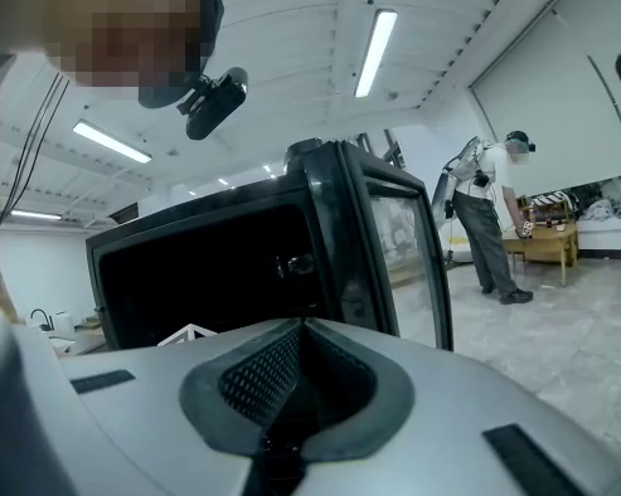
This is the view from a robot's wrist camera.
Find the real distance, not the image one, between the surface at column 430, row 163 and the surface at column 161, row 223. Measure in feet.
about 14.4 ft
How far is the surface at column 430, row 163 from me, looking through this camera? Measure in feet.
about 10.8 ft
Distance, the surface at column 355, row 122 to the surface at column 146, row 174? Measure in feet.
about 13.5 ft
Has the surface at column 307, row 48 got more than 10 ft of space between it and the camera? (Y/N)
N
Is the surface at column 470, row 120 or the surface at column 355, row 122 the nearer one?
the surface at column 470, row 120
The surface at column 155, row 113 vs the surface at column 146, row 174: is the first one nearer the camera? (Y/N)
Y
